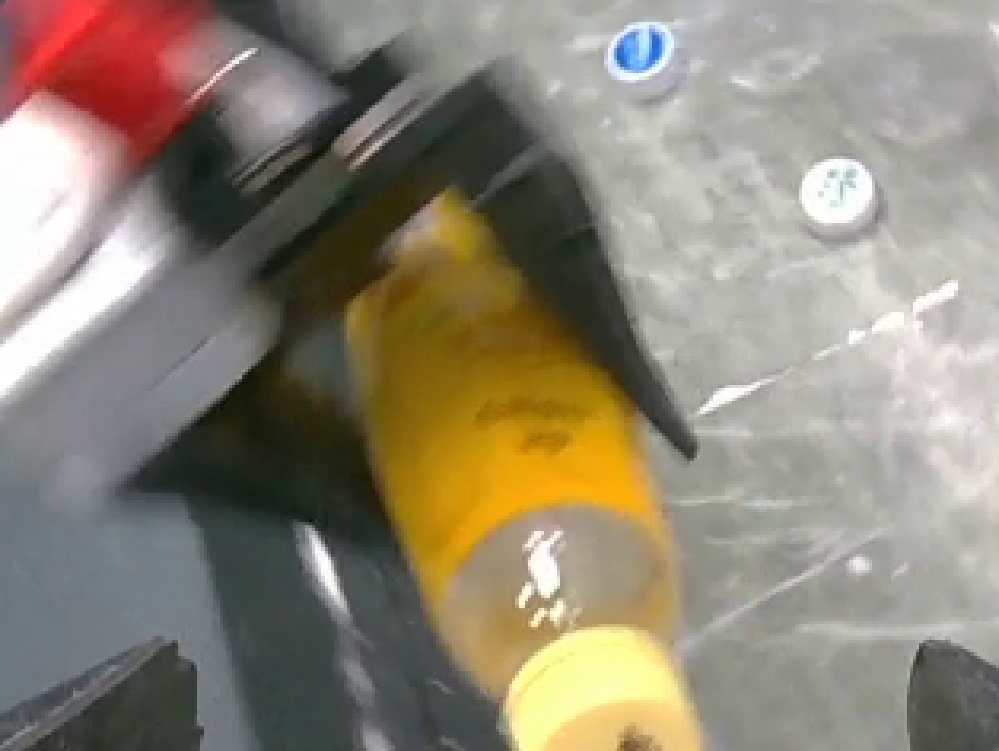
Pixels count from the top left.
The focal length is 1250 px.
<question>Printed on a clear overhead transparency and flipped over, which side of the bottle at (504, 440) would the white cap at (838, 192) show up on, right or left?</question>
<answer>left</answer>
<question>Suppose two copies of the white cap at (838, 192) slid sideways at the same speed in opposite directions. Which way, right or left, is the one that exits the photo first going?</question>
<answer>right</answer>
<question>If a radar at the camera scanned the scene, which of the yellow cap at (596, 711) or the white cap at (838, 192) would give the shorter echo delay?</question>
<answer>the yellow cap</answer>
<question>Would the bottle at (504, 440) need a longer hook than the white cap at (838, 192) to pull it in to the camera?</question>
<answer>no</answer>
